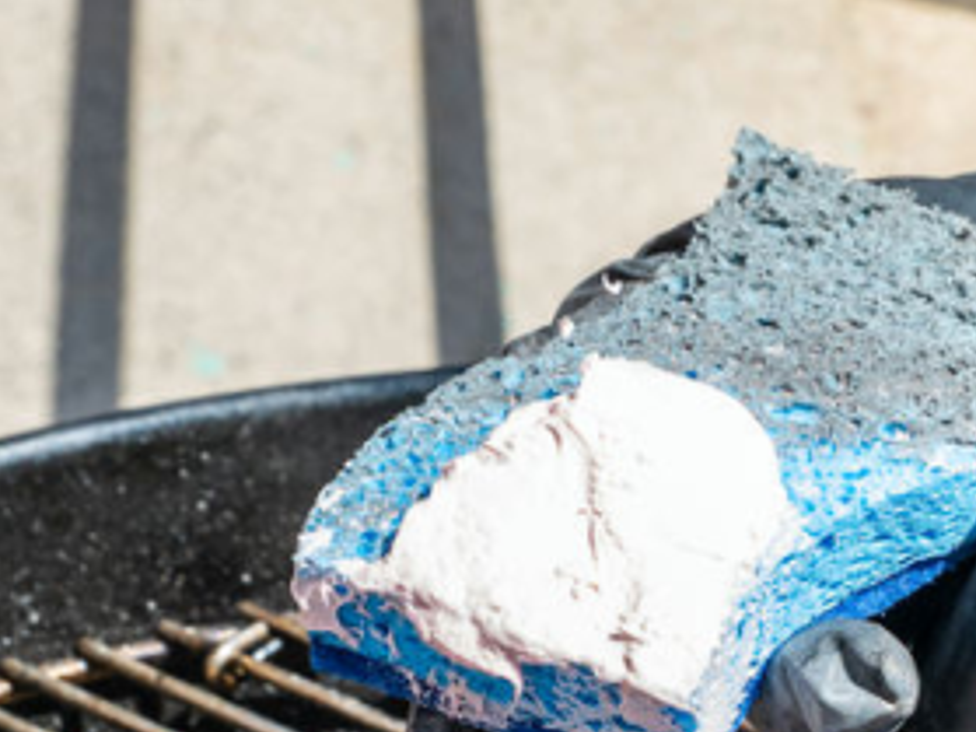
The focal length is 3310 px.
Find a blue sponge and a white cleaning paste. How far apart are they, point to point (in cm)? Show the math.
Blue sponge: pixel (841, 408), depth ≈ 65.1 cm
White cleaning paste: pixel (596, 534), depth ≈ 62.9 cm
Offset in the image plane ≈ 5.4 cm
Depth offset = 65.1 - 62.9 = 2.2 cm
Straight-line distance = sqrt(offset in the image plane^2 + depth offset^2) = sqrt(5.4^2 + 2.2^2) = 5.8 cm
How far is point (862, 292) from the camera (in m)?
0.675
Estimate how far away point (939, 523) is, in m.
0.650
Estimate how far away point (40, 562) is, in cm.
81.9
